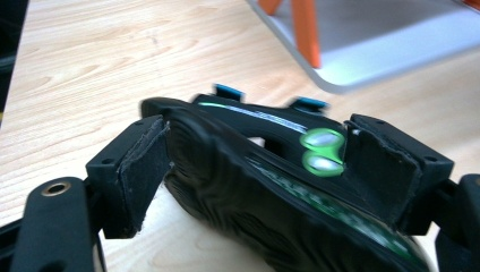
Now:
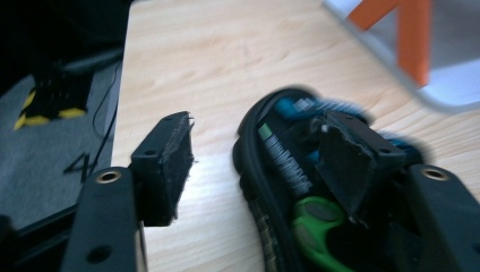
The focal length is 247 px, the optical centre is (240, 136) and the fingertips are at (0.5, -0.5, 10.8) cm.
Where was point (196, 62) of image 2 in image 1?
[100, 55]
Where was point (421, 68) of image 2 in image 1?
[312, 52]
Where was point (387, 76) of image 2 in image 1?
[289, 60]
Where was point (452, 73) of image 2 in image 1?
[341, 55]
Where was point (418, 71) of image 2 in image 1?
[311, 56]
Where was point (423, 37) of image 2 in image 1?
[312, 26]
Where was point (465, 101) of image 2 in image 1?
[353, 82]
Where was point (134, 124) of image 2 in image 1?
[22, 126]
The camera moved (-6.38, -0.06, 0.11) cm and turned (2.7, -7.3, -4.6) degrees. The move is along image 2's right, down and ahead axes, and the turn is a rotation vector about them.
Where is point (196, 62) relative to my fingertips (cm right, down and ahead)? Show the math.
In image 1: (100, 55)
Lens distortion: small
Without the rotation = (100, 55) rotated by (-2.7, 7.3, 4.6) degrees = (146, 63)
Disparity in x = 146 - 196 = -50 px
Pixels from centre = 146 - 240 = -94 px
Depth = (focal length × move right - pixels from centre × move ahead) / disparity = (247 × (-6.38) - (-94) × 0.11) / (-50) = (-1575.86 - (-10.34)) / (-50) = -1565.52 / (-50) = 31.3 cm
Right of the camera = (x - centre x) × depth / focal length = (196 - 240) × 31.3 / 247 = -5.6 cm
Down from the camera = (y - centre y) × depth / focal length = (62 - 136) × 31.3 / 247 = -9.4 cm
Offset = (right, down, depth) - fingertips = (-5.6, -9.4, 31.3) - (0.5, -0.5, 10.8) = (-6.1, -8.9, 20.5) cm
Between the fingers? no
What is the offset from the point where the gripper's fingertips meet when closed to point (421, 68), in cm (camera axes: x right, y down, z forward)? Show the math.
In image 1: (312, 52)
Lens distortion: small
Without the rotation = (312, 52) rotated by (-2.7, 7.3, 4.6) degrees = (353, 69)
Disparity in x = 353 - 421 = -68 px
Pixels from centre = 353 - 240 = 113 px
Depth = (focal length × move right - pixels from centre × move ahead) / disparity = (247 × (-6.38) - 113 × 0.11) / (-68) = (-1575.86 - 12.43) / (-68) = -1588.29 / (-68) = 23.4 cm
Right of the camera ≈ 17.4 cm
Down from the camera ≈ -6.5 cm
Offset = (right, down, depth) - fingertips = (17.4, -6.5, 23.4) - (0.5, -0.5, 10.8) = (16.9, -6.0, 12.6) cm
Between the fingers? no
